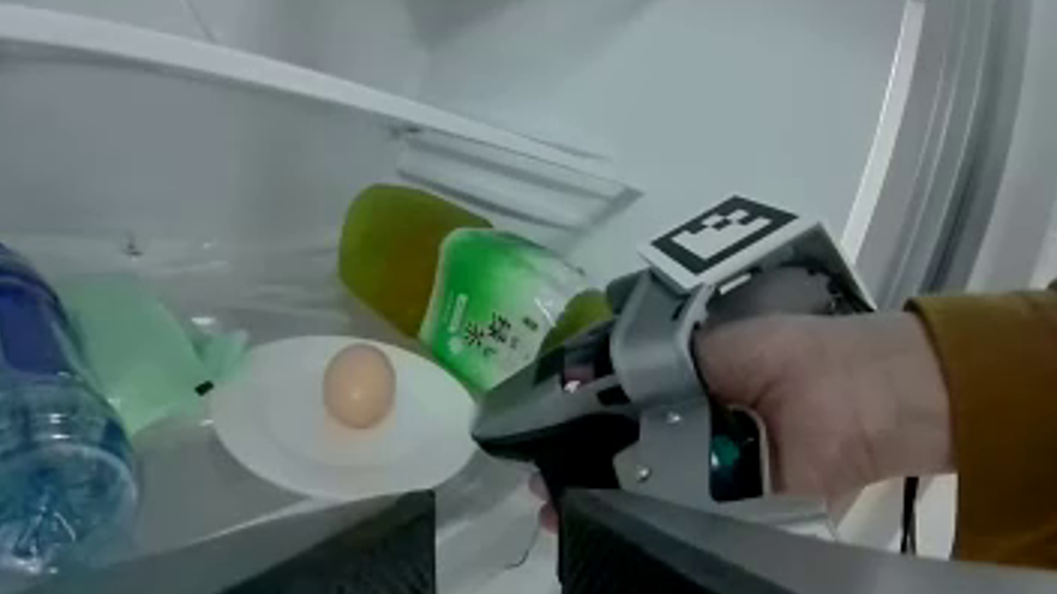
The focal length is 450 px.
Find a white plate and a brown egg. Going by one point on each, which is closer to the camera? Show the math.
White plate: pixel (277, 436), depth ≈ 20.4 cm
Brown egg: pixel (352, 385), depth ≈ 23.5 cm
Comparison: 20.4 < 23.5
Answer: white plate
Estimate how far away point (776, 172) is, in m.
0.284
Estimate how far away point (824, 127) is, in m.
0.263
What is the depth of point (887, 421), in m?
0.118
